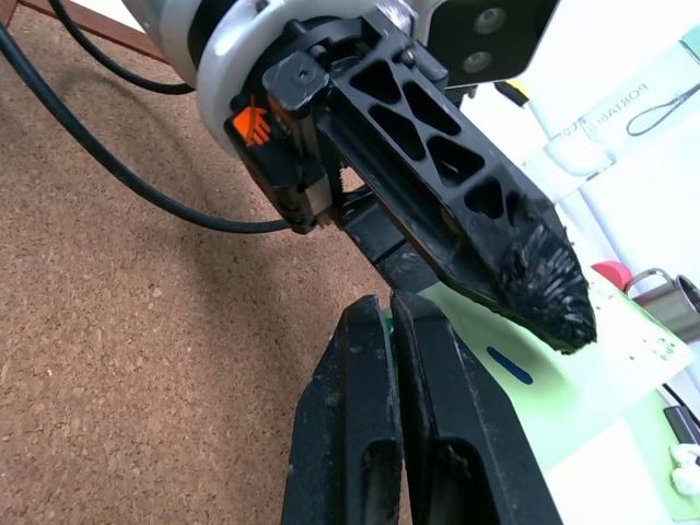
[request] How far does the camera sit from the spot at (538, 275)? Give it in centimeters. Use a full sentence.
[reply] The camera sees the spot at (538, 275) at a depth of 9.3 cm.
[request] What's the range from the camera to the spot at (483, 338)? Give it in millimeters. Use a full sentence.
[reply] The spot at (483, 338) is at a depth of 102 mm.
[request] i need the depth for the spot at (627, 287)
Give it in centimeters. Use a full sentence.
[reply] The distance between the lens and the spot at (627, 287) is 49.5 cm.
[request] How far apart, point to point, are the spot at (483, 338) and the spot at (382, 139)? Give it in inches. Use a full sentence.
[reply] The actual distance between the spot at (483, 338) and the spot at (382, 139) is close to 2.0 in.
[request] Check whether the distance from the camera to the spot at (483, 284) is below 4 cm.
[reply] Nope.
